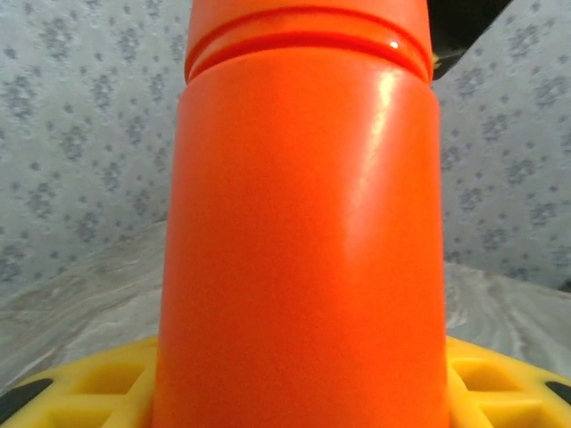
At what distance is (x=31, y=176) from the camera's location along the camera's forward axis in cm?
43.4

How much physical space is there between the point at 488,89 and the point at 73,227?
677mm

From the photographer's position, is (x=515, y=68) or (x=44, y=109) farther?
(x=515, y=68)

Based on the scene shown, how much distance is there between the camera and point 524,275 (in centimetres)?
64.1

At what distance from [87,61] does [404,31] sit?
1.763 ft

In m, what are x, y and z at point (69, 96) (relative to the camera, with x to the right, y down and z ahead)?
(-0.291, -0.156, 0.457)

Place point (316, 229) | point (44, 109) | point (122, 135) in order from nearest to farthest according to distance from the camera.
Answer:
point (316, 229) → point (44, 109) → point (122, 135)

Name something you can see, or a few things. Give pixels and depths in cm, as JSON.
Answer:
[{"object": "bottle", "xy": [303, 232], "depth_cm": 4.9}]

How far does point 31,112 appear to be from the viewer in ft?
1.371

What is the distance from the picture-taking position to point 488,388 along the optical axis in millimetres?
67

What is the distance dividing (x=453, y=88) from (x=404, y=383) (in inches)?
24.87

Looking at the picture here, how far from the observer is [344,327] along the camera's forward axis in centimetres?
4.8

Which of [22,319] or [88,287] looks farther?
[88,287]

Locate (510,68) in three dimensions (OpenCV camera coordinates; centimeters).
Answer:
(34.5, -22.9, 54.1)

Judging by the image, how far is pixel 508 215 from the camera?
61.5cm

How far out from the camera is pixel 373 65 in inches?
2.09

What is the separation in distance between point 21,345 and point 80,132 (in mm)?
280

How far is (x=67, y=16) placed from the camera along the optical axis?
43.2 centimetres
